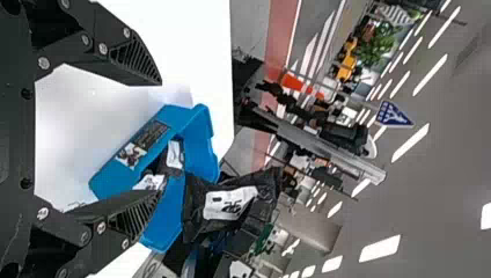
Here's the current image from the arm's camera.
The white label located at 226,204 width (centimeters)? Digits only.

5.2

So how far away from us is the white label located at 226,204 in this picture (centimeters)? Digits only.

31.0

